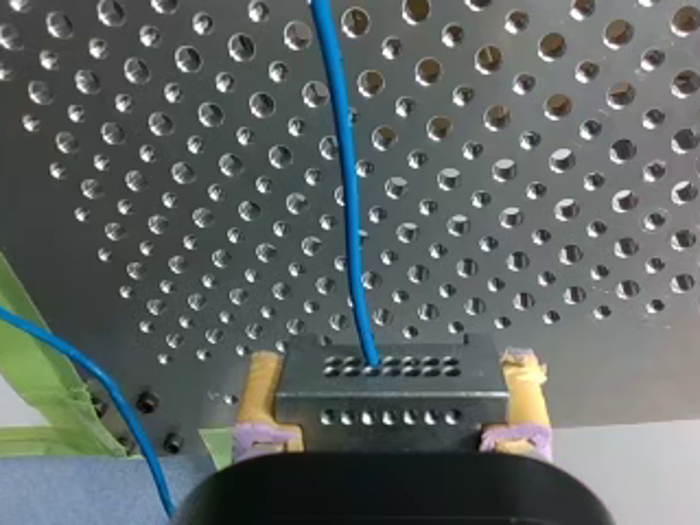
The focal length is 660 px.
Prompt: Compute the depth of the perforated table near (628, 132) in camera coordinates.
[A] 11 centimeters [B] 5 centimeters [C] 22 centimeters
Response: C

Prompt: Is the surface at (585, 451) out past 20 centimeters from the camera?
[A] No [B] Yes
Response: B

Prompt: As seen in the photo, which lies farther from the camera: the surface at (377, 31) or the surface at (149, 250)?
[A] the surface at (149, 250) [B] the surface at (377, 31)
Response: A

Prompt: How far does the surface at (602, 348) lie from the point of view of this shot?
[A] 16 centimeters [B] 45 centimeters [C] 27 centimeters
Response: C

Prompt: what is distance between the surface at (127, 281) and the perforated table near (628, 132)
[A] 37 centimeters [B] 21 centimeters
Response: B

